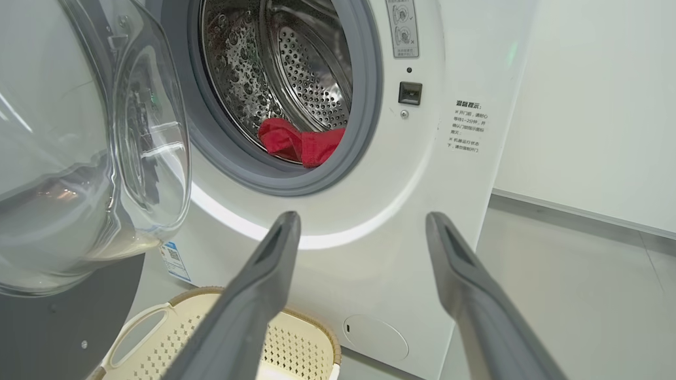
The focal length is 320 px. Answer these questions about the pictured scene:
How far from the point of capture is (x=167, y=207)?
26.1cm

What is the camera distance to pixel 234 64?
61.6 cm

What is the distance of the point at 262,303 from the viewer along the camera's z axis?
0.071m

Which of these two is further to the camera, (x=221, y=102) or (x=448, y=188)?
(x=221, y=102)

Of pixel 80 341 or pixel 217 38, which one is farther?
pixel 217 38

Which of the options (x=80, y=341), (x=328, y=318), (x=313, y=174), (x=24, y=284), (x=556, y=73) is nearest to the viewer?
(x=24, y=284)

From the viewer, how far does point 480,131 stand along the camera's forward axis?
27.4 centimetres

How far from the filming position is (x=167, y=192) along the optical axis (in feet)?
0.876

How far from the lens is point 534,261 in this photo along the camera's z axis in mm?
746

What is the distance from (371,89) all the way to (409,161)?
82 mm

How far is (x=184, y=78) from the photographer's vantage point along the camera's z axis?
17.49 inches

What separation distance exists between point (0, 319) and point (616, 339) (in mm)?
839

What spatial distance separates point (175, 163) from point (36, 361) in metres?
0.169

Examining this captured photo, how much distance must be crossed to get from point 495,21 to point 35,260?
347mm

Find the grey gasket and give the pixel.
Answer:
[300, 182]

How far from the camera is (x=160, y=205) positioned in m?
0.254

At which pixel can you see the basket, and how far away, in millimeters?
(298, 350), 478 millimeters

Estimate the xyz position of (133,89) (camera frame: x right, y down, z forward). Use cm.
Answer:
(-16.4, -8.1, 26.1)

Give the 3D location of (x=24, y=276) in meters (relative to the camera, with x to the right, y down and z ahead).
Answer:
(-0.195, 0.054, 0.198)
